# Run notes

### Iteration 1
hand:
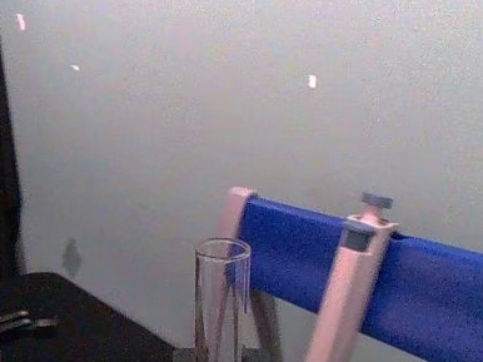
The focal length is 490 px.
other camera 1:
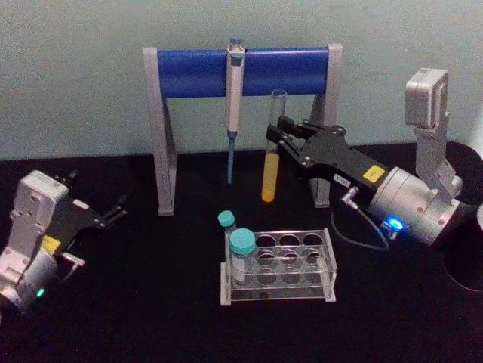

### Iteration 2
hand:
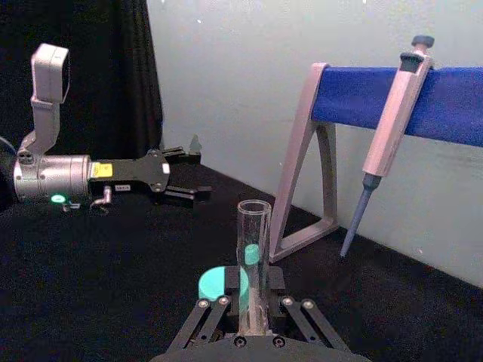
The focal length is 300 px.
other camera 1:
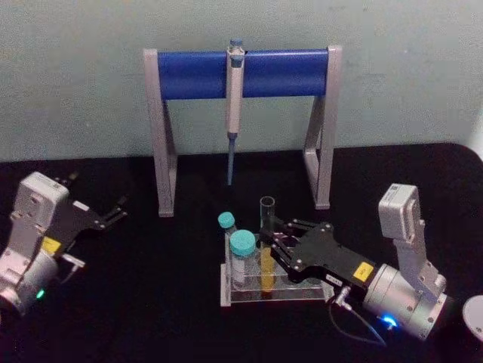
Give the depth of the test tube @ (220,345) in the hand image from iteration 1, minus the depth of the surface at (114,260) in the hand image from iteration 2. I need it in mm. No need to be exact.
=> -284 mm
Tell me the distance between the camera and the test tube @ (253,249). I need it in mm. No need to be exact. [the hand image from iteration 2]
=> about 139 mm
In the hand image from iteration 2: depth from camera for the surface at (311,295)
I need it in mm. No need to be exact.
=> about 370 mm
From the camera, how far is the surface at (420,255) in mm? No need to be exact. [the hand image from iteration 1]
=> about 305 mm
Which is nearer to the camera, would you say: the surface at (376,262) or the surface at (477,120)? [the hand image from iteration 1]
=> the surface at (376,262)
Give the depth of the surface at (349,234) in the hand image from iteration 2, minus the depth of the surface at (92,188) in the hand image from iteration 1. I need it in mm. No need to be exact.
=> -441 mm
